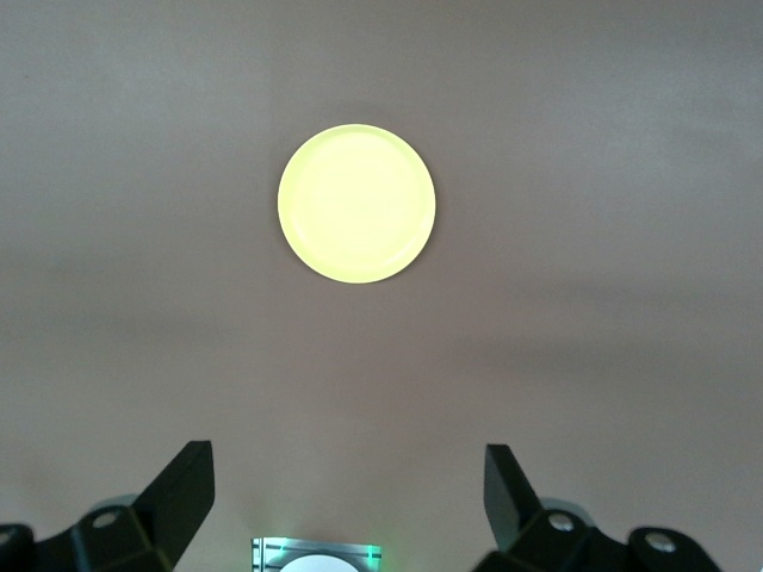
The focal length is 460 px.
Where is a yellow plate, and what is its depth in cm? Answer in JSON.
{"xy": [355, 191], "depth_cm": 54.8}
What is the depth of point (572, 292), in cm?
57.8
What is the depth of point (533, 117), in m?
0.526
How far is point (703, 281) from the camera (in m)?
0.572
